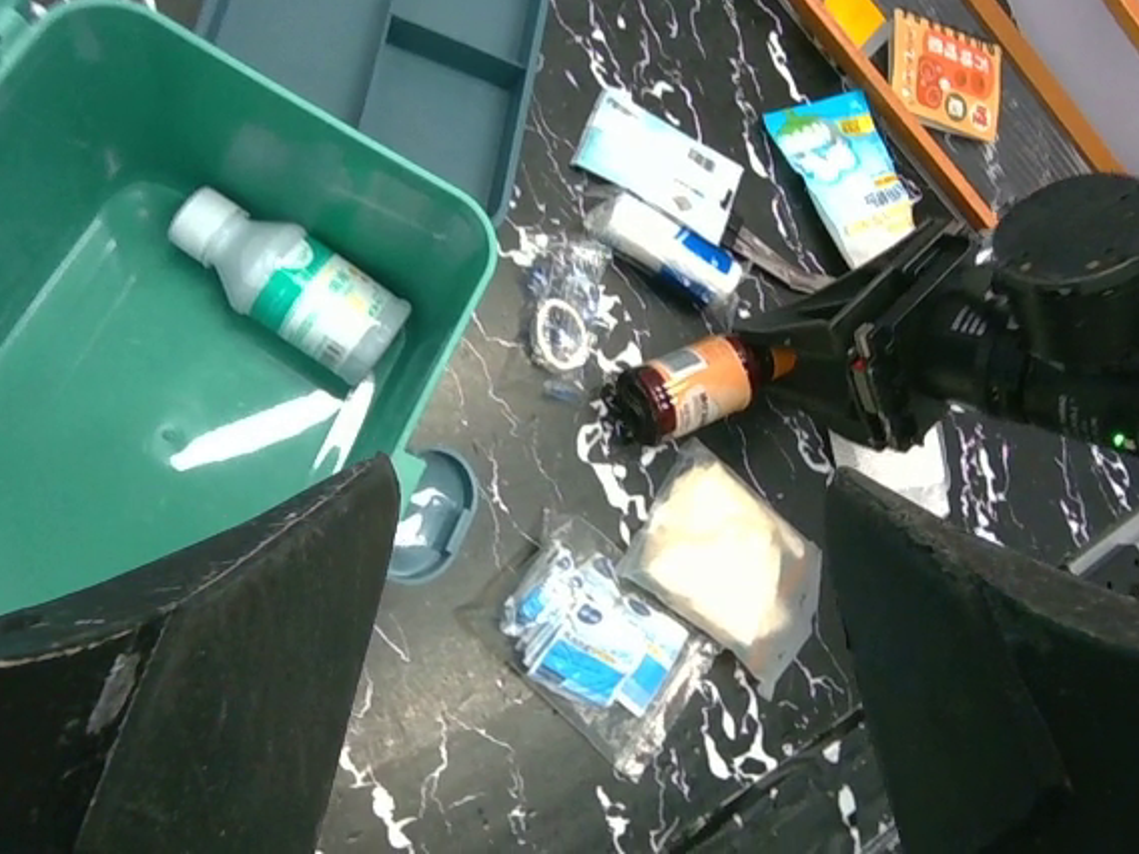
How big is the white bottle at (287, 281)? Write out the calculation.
Physical size: about 10.0 cm
Edges: (181, 206), (384, 351)
Size in the image = sqrt((384 - 181)^2 + (351 - 206)^2) = 249 px
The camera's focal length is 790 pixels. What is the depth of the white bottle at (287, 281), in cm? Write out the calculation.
Distance = focal length * physical size / size in the image = 790 * 10.0 / 249 = 31.7 cm
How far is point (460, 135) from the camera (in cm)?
42.2
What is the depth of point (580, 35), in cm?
47.5
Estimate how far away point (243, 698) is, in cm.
8.9
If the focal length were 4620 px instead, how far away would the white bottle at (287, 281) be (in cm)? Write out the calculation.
Distance = focal length * physical size / size in the image = 4620 * 10.0 / 249 = 185.5 cm
